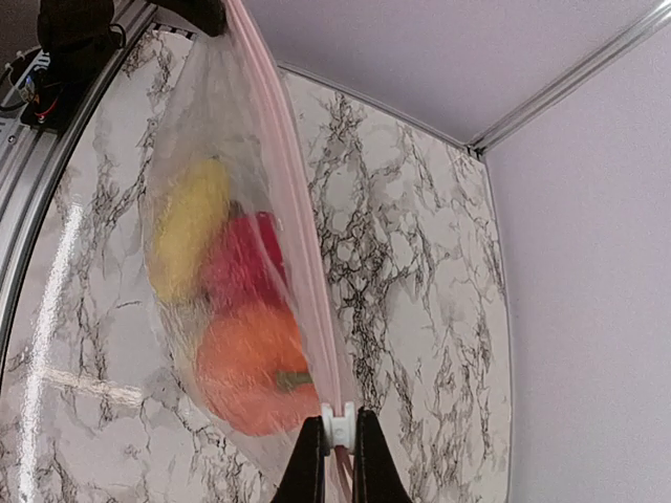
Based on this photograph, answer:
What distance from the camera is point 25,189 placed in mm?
305

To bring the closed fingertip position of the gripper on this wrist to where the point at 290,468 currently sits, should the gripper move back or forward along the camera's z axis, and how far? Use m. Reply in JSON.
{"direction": "back", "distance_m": 0.027}

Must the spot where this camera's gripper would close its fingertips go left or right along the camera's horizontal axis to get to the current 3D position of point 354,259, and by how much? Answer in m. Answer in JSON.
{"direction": "right", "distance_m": 0.036}

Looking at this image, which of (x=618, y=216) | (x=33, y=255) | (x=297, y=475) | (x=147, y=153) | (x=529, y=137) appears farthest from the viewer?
(x=529, y=137)

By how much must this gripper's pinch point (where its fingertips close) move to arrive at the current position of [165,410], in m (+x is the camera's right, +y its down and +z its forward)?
(-0.161, 0.108, 0.215)

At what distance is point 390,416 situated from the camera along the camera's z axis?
0.418 metres

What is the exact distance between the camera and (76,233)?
323 millimetres

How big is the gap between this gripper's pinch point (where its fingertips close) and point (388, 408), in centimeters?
36.7

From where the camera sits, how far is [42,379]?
10.20 inches

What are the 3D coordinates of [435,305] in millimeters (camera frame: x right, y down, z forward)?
(160, 84, 513)

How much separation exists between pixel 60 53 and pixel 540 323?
809 millimetres

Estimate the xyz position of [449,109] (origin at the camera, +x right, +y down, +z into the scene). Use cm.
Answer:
(25.6, -29.1, 68.9)

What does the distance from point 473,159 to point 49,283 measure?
753 millimetres

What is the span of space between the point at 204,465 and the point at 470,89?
2.462ft

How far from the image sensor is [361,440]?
0.077m

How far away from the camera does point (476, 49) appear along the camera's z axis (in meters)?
0.550

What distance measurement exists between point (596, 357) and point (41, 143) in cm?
81.5

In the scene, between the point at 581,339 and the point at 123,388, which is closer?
the point at 123,388

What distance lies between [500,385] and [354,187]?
40.2 cm

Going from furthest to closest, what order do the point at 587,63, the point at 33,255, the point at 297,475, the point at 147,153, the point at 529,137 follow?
the point at 529,137 > the point at 587,63 > the point at 147,153 > the point at 33,255 > the point at 297,475

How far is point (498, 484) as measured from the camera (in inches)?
17.93

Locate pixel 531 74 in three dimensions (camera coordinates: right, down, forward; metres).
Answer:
(0.400, -0.341, 0.575)

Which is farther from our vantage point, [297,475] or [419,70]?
[419,70]

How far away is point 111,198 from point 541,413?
2.273 ft

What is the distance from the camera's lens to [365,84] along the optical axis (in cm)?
65.5

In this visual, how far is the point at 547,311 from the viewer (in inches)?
20.96

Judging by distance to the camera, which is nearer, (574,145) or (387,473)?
(387,473)
